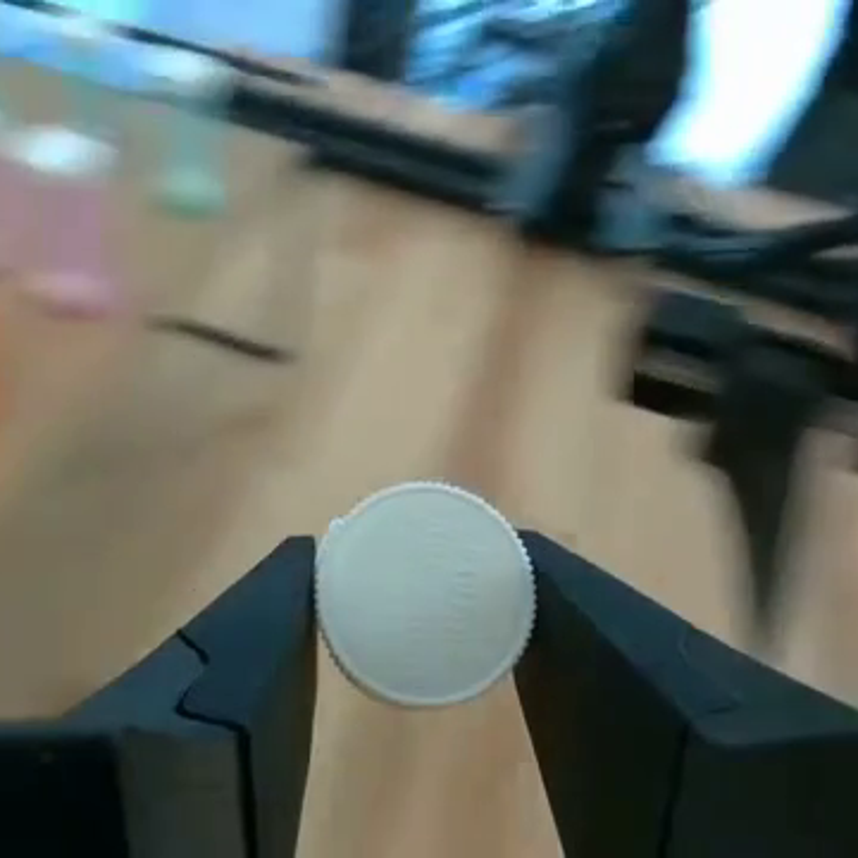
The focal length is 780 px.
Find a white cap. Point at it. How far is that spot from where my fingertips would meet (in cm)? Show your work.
Where the fingertips would meet: pixel (408, 571), depth ~ 11.0 cm
White cap: pixel (420, 580), depth ~ 9.1 cm
Forward = object depth - fingertip depth = 9.1 - 11.0 = -1.9 cm
Right of the fingertips ~ 0.0 cm
Down from the fingertips ~ -0.2 cm
Total distance = sqrt(forward**2 + right**2 + down**2) = sqrt((-1.9)**2 + 0.0**2 + (-0.2)**2) = 1.9 cm
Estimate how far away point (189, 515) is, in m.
0.41
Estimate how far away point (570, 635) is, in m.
0.08
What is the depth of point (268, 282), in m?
0.55
